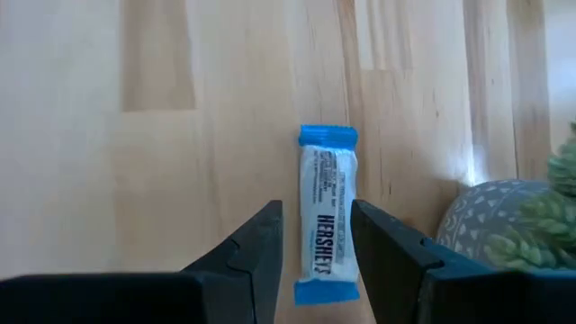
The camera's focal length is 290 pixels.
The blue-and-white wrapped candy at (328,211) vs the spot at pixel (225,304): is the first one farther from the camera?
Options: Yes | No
Yes

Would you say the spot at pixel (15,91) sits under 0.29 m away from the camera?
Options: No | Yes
Yes

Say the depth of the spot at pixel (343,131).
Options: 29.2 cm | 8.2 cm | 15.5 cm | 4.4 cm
15.5 cm

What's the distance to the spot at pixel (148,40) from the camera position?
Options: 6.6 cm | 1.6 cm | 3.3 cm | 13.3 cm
13.3 cm

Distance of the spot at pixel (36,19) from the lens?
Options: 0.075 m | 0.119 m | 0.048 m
0.119 m

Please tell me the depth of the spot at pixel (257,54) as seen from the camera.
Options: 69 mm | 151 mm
151 mm

